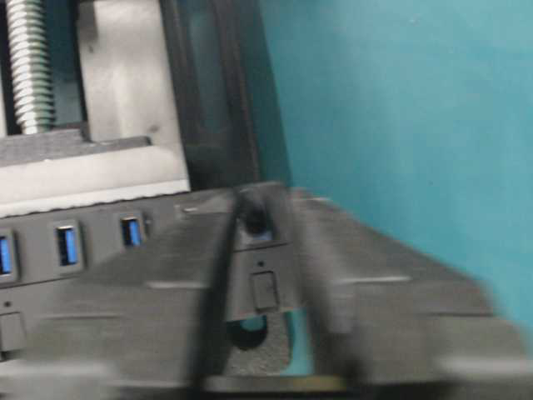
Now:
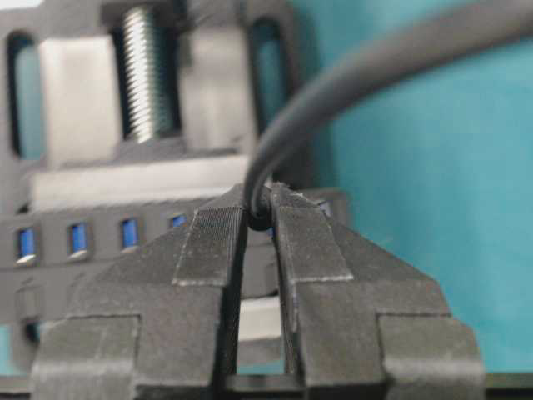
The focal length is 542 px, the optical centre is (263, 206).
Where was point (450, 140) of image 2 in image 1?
[423, 118]
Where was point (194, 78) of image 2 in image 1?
[97, 57]
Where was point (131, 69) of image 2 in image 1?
[11, 47]
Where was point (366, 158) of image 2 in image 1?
[323, 146]
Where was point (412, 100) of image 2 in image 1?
[374, 73]
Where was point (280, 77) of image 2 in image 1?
[213, 56]
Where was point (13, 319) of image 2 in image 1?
out of view
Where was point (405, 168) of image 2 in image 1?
[371, 155]
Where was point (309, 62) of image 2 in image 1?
[247, 35]
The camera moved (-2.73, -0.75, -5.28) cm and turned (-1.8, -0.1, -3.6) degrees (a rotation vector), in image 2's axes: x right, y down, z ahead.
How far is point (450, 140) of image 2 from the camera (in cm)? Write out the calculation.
Same point in image 1: (423, 118)
Lens distortion: small
Without the rotation = (423, 118) rotated by (1.8, 0.1, 3.6) degrees = (431, 111)
Disparity in y = 111 - 140 = -29 px
Pixels from centre = 111 - 206 = -95 px
Depth = (focal length * move down - pixels from centre * move ahead) / disparity = (542 * (-0.75) - (-95) * (-5.28)) / (-29) = (-406.5 - 501.6) / (-29) = -908.1 / (-29) = 31.3 cm
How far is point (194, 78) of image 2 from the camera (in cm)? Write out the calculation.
Same point in image 1: (97, 57)
Lens distortion: small
Without the rotation = (97, 57) rotated by (1.8, 0.1, 3.6) degrees = (107, 28)
Disparity in x = 107 - 194 = -87 px
Pixels from centre = 107 - 263 = -156 px
Depth = (focal length * move right - pixels from centre * move ahead) / disparity = (542 * (-2.73) - (-156) * (-5.28)) / (-87) = (-1479.66 - 823.68) / (-87) = -2303.34 / (-87) = 26.5 cm
